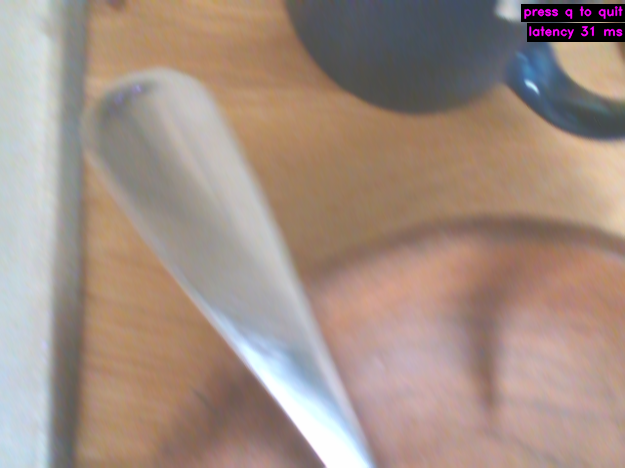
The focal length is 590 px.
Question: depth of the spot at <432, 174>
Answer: ~21.2 cm

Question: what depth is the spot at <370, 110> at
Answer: ~21.0 cm

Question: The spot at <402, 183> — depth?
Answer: ~20.9 cm

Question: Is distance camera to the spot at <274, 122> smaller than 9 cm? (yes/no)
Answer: no

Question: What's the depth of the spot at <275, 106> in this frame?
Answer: ~20.5 cm

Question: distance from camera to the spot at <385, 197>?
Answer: ~20.7 cm

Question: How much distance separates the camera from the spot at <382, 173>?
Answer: ~20.8 cm

